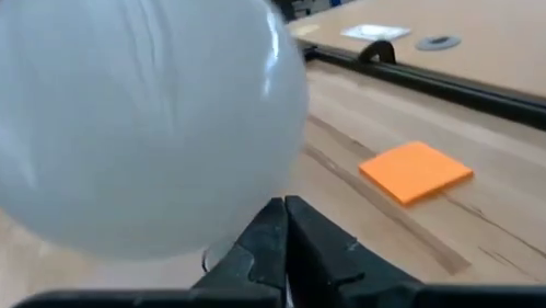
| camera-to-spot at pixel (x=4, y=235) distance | 0.437 meters. |
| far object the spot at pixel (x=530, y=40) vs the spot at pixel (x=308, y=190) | The spot at pixel (x=530, y=40). |
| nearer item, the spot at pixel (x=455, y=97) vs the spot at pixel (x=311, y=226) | The spot at pixel (x=311, y=226). |
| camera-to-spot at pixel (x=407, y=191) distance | 0.331 meters. |
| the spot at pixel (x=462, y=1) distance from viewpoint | 0.903 meters. |
